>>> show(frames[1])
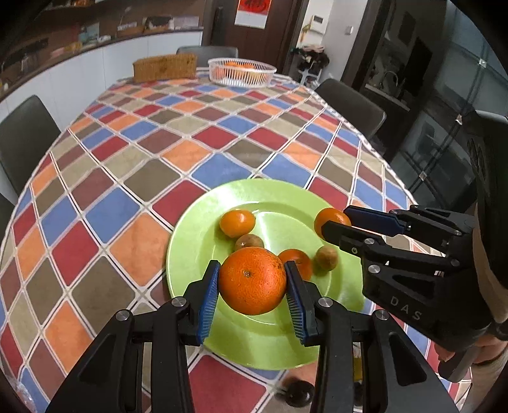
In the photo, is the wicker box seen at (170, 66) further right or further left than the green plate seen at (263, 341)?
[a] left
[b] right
a

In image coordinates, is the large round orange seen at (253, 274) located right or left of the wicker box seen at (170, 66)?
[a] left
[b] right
b

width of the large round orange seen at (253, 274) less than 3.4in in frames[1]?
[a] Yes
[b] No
a

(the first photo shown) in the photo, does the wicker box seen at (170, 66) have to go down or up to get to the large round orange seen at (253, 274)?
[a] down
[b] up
a

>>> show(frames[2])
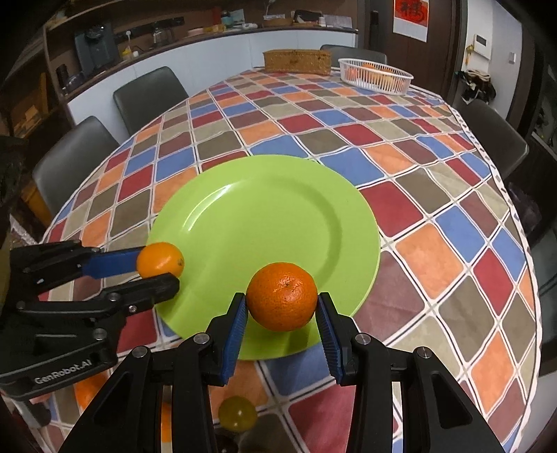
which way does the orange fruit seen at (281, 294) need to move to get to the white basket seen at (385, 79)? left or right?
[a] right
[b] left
a

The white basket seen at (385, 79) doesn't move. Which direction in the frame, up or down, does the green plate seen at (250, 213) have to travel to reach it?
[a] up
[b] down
a

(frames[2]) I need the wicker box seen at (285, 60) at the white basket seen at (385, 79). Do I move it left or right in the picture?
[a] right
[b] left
a

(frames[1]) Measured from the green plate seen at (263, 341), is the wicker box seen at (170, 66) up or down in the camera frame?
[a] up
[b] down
a

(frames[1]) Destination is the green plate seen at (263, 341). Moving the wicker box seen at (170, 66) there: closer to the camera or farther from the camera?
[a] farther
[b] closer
b

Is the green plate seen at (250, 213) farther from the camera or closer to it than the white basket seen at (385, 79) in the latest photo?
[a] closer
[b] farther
a

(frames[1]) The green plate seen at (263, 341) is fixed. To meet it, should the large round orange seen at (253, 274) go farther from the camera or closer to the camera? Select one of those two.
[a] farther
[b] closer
a

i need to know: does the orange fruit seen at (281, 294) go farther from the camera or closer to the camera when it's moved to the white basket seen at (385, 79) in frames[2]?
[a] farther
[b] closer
a

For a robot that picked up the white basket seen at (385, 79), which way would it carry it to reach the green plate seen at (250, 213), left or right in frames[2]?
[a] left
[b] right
a

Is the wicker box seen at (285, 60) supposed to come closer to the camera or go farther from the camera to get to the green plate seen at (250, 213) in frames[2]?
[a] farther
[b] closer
b

